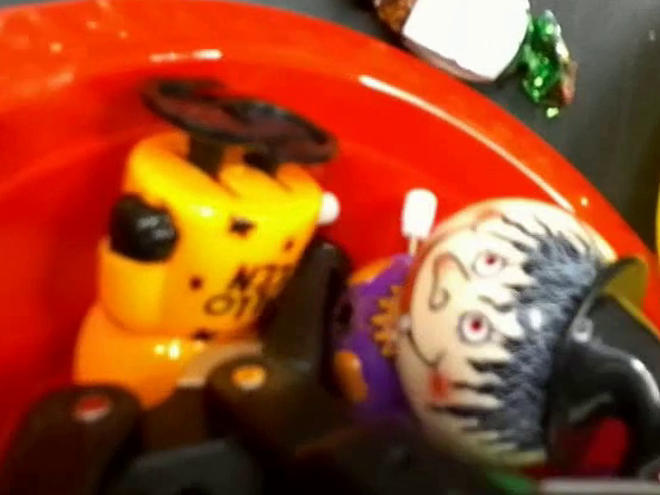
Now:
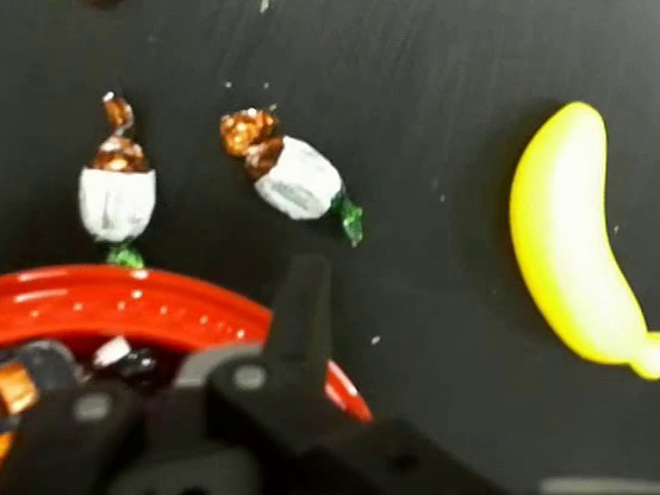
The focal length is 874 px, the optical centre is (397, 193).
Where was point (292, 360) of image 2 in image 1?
on the gripper
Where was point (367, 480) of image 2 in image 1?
on the gripper
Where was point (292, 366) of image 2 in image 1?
on the gripper
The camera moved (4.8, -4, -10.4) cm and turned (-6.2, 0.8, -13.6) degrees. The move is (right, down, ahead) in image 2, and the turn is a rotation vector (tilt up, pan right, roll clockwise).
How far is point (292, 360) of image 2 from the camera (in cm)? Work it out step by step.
Same point in image 1: it moves with the camera, so can't triangulate
Depth ~ 12.1 cm
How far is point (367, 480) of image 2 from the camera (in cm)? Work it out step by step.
Same point in image 1: it moves with the camera, so can't triangulate
Depth ~ 8.8 cm
